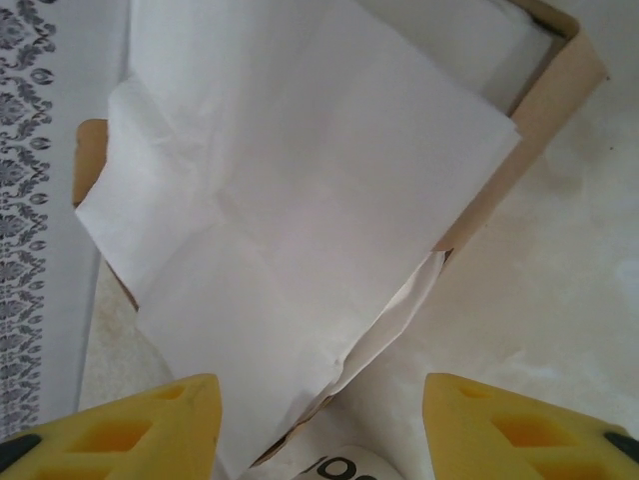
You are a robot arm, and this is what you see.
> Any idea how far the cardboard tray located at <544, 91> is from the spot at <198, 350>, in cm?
about 18.0 cm
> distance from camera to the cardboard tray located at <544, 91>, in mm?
about 83 mm
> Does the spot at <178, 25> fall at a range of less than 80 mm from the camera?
no
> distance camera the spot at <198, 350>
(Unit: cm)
about 19.8 cm
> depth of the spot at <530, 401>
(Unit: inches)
about 2.9 in
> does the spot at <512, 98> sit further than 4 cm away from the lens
yes
